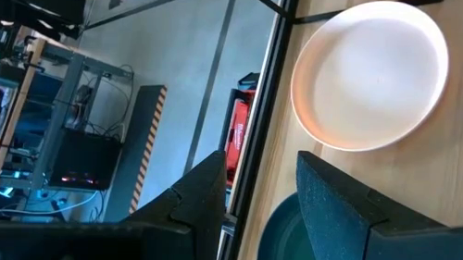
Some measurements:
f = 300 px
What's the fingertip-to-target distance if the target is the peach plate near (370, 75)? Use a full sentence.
The separation between the fingertips and the peach plate near (370, 75) measures 31 centimetres.
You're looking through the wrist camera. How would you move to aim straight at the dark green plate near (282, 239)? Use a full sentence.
Relative to where the gripper currently aims, the dark green plate near (282, 239) lies 5 centimetres to the right and 22 centimetres down.
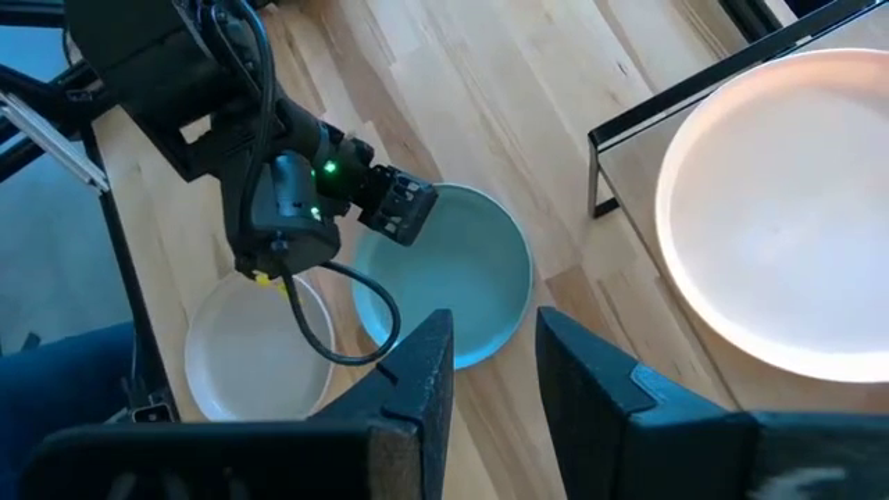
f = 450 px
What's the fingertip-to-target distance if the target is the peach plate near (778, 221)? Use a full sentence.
The separation between the fingertips and the peach plate measures 25 centimetres.
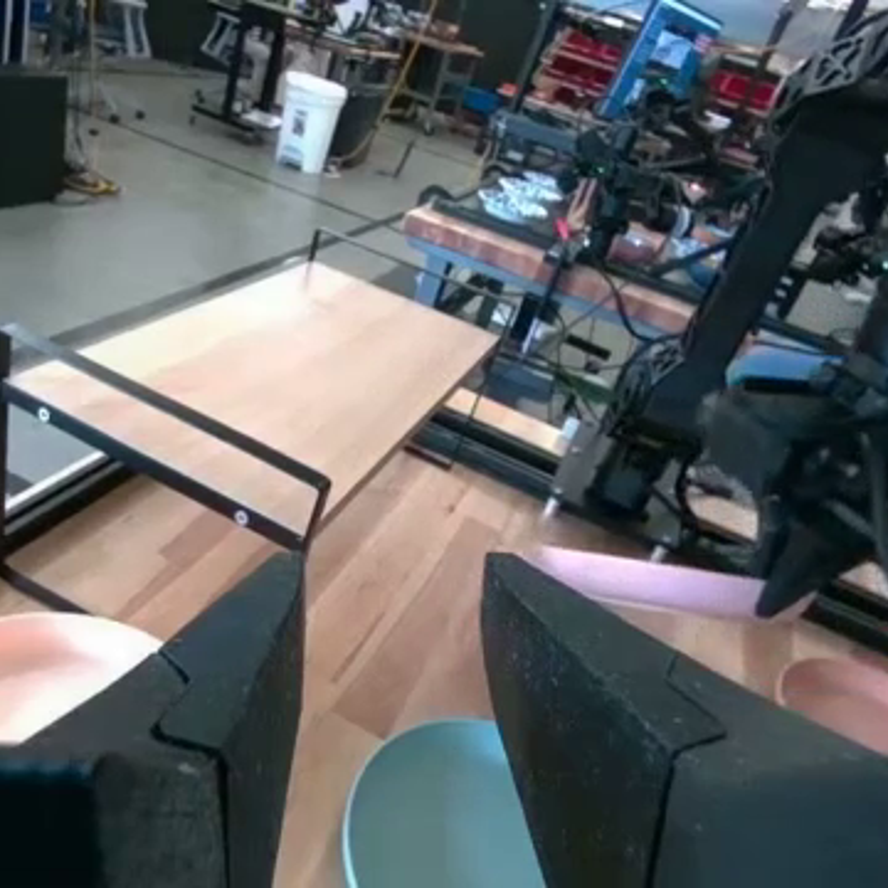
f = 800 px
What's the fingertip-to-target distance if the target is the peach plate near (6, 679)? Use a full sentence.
The separation between the fingertips and the peach plate near (6, 679) measures 41 centimetres.
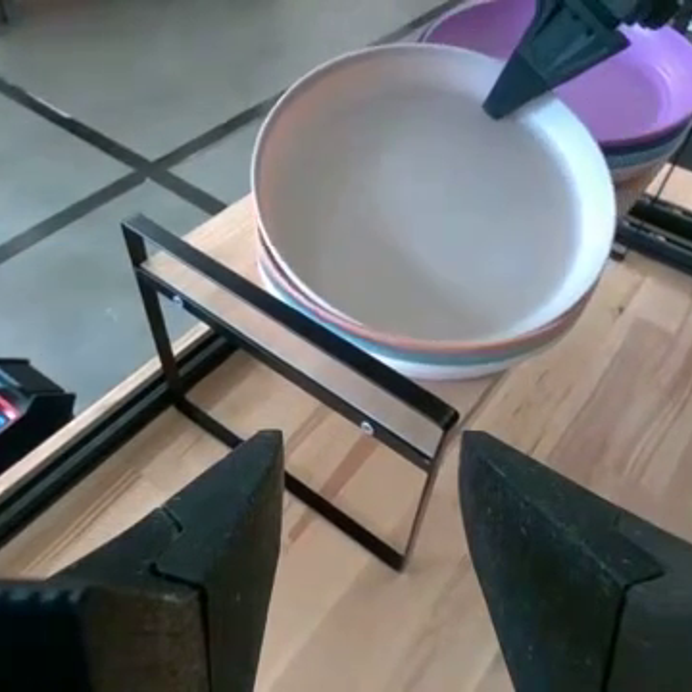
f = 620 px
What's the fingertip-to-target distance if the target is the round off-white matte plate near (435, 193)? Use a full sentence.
The separation between the fingertips and the round off-white matte plate measures 26 centimetres.
